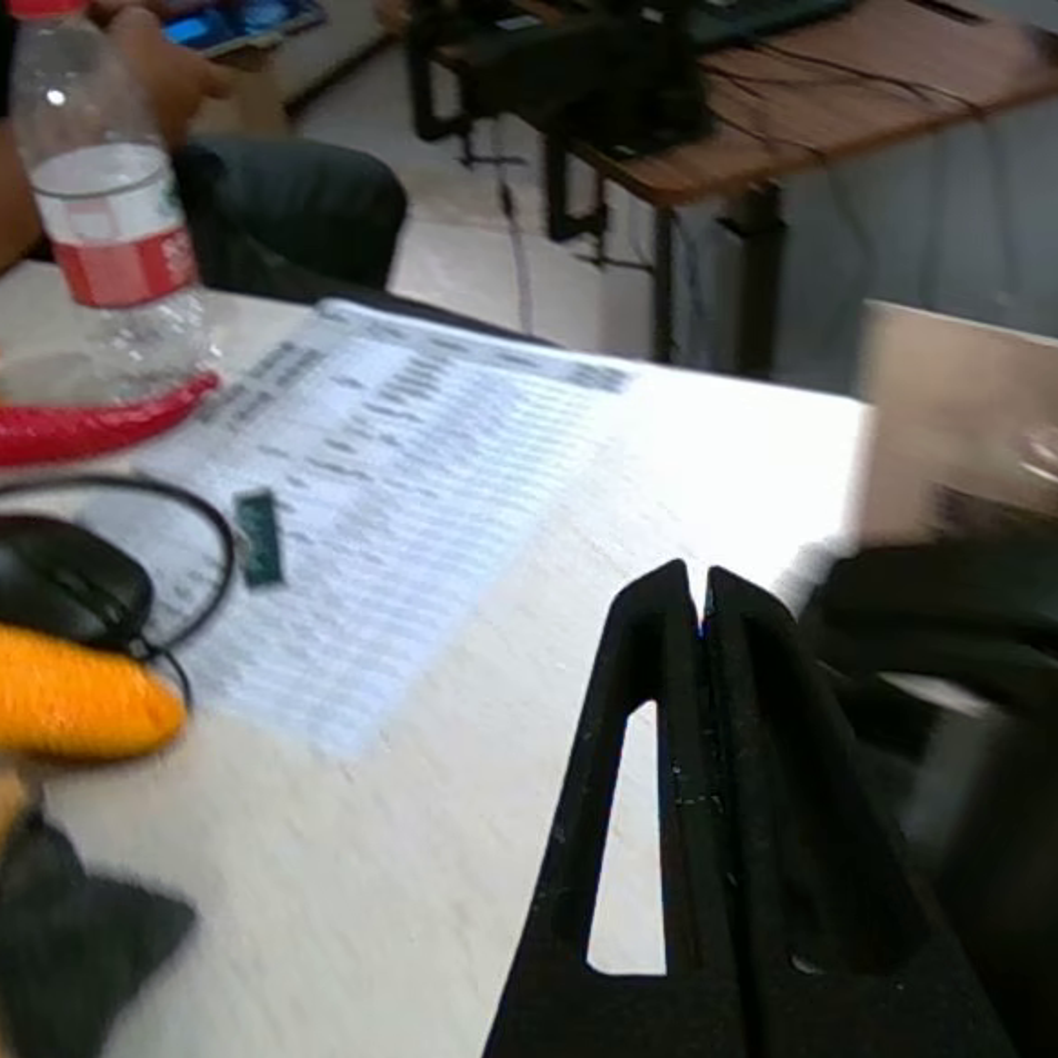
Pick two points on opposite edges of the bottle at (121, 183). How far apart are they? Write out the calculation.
Real span ~ 6.2 cm
Edge pixels: (39, 209), (172, 168)
Span in the image = sqrt((172 - 39)**2 + (209 - 168)**2) = 139 px
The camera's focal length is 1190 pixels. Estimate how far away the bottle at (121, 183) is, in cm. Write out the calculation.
Distance from the camera = focal length * real span / span in the image = 1190 * 6.2 / 139 = 53.1 cm
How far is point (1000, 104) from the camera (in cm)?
105.9
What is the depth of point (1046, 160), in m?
1.579
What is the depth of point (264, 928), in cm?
40.1
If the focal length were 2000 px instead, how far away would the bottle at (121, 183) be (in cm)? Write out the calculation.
Distance from the camera = focal length * real span / span in the image = 2000 * 6.2 / 139 = 89.2 cm
